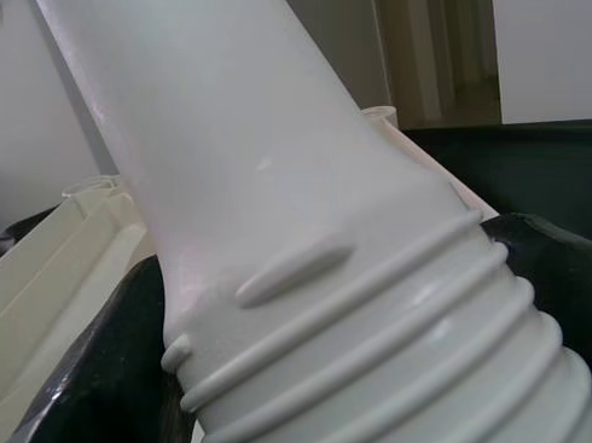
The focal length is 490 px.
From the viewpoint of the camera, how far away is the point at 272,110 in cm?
6.5

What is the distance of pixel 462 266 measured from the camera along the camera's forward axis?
60mm

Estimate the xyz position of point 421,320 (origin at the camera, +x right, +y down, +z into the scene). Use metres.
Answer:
(0.015, 0.011, 0.056)

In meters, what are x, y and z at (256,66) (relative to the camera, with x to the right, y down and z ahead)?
(-0.005, -0.022, 0.068)

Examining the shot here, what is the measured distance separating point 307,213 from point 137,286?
1.19 inches

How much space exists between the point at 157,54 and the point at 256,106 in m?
0.016

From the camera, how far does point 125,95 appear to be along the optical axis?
0.229 feet

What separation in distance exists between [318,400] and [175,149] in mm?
37

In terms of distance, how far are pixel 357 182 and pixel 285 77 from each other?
0.020 meters

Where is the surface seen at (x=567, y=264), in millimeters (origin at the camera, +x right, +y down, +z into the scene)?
(38, 6, 66)

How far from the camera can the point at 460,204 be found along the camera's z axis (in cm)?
6.5

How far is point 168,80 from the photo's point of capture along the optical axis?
2.64 inches

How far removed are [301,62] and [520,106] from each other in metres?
0.541

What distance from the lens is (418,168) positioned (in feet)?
0.217

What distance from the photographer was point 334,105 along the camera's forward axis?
7.0 centimetres

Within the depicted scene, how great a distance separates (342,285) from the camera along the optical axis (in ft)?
0.186

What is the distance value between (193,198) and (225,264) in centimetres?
1.0

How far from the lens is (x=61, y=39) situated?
7.7 centimetres
